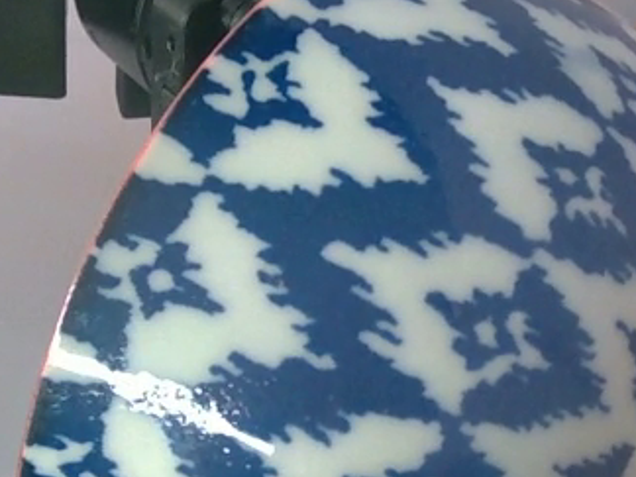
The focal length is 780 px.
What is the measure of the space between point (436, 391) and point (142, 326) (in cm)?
2.4

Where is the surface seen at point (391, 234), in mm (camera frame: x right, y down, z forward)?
(6, 0, 63)

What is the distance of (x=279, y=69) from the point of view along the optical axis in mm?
68

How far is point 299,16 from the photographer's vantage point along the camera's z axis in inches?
2.76

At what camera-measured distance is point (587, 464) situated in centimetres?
6.4

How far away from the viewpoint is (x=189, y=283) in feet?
0.207

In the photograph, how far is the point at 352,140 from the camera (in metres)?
0.065

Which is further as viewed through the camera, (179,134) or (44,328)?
(44,328)

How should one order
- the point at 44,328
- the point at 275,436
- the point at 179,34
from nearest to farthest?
the point at 275,436
the point at 179,34
the point at 44,328

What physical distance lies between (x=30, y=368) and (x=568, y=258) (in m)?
0.682

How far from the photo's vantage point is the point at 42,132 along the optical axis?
59.5 cm

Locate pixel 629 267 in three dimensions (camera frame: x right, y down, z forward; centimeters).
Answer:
(2.8, 0.3, 6.7)

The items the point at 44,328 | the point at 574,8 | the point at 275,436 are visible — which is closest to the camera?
the point at 275,436

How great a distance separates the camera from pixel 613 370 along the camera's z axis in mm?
65

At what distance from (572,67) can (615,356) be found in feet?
0.089

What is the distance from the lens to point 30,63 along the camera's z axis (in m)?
0.212

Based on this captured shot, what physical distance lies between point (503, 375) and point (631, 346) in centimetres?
1.4

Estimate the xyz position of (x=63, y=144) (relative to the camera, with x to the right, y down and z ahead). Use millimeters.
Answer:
(-191, -70, 605)

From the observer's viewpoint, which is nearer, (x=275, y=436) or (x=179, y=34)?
(x=275, y=436)

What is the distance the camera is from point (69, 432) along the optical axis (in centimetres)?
6.5

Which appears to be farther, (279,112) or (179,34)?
(179,34)

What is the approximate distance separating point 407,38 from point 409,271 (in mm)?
22
